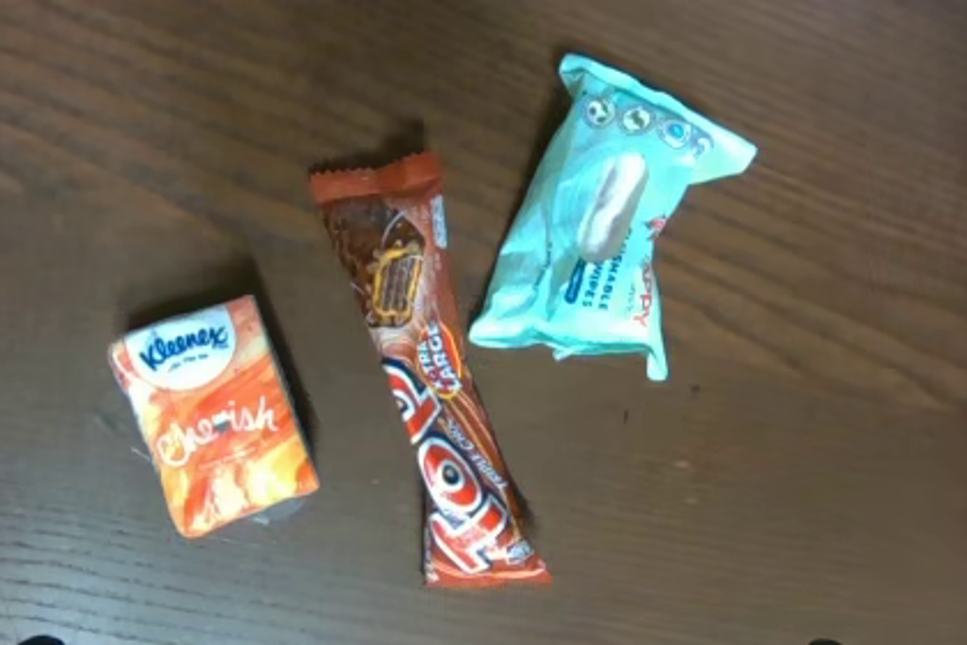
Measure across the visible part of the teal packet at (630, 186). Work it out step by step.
True size ≈ 10.9 cm
Opposite edges: (574, 355), (662, 93)
Size in the image = √((662 - 574)² + (355 - 93)²) = 276 px
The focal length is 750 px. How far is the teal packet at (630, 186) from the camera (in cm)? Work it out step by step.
Depth = focal length · true size / size in the image = 750 · 10.9 / 276 = 29.6 cm
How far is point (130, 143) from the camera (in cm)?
27.4
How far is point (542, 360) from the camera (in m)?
0.32
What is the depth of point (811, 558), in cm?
37.1
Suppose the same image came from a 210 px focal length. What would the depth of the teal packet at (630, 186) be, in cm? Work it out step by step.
Depth = focal length · true size / size in the image = 210 · 10.9 / 276 = 8.3 cm
